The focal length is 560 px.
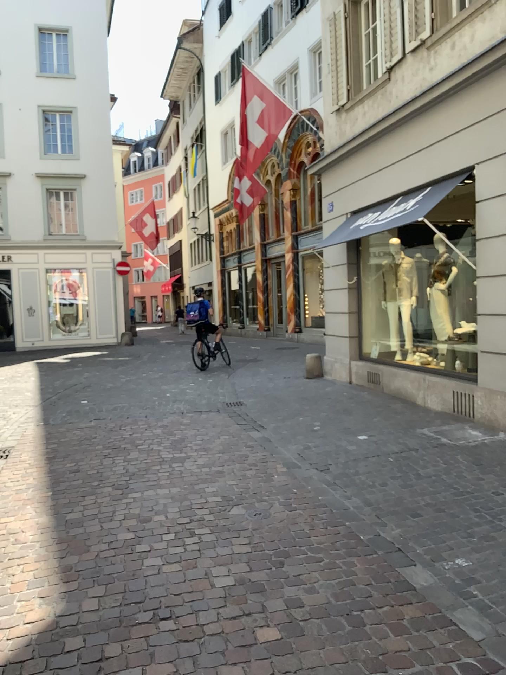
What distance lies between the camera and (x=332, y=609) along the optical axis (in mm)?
2801

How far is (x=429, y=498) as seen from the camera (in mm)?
4227

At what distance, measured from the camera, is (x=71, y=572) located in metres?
3.22

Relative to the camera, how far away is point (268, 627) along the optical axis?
8.68ft

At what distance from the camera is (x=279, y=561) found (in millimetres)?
3297

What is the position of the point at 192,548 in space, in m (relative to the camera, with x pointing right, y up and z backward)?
(-0.38, -1.31, -3.47)

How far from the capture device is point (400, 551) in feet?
11.2

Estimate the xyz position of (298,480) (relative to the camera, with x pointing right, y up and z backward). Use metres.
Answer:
(0.37, -1.22, -4.76)

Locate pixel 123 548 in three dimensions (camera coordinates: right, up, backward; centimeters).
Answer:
(-81, -132, -350)

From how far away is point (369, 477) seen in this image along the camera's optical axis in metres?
4.74

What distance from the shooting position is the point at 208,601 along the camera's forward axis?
2869 millimetres

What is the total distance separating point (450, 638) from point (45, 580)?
2149 millimetres

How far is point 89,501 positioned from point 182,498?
2.36 feet

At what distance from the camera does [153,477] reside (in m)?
4.91

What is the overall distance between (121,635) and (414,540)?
6.18ft
